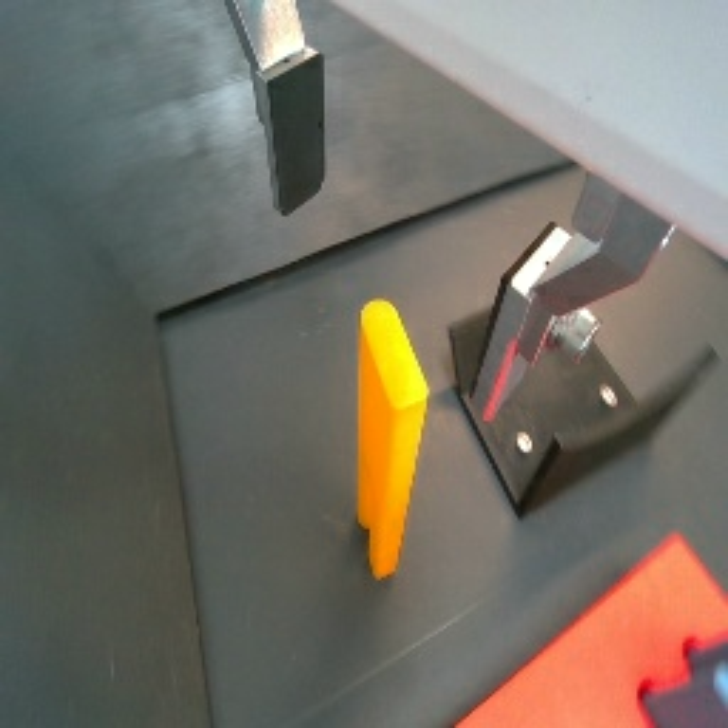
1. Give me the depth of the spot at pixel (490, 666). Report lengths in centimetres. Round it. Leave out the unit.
26
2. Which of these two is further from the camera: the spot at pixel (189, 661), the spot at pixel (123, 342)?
spot at pixel (123, 342)
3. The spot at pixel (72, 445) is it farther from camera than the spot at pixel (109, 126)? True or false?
False.
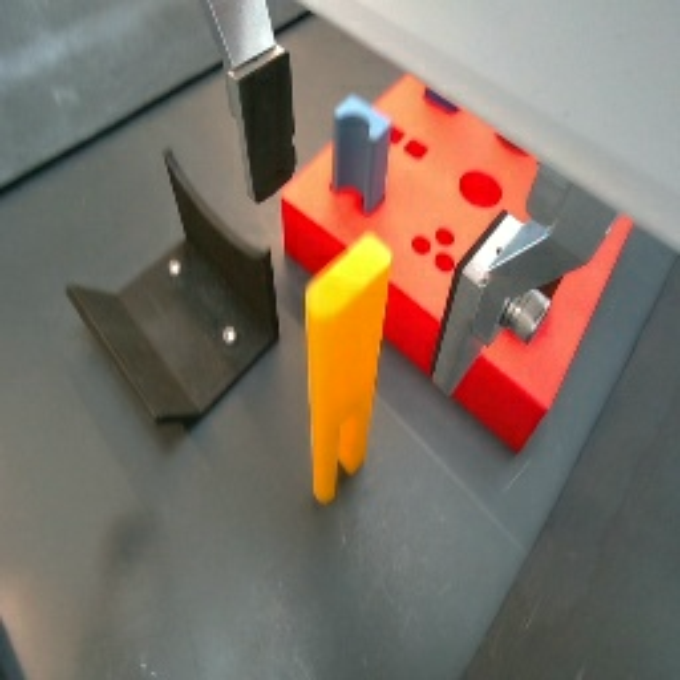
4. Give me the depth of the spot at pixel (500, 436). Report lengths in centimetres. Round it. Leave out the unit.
30
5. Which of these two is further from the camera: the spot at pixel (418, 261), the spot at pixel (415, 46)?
spot at pixel (418, 261)
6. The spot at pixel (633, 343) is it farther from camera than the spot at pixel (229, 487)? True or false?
True.
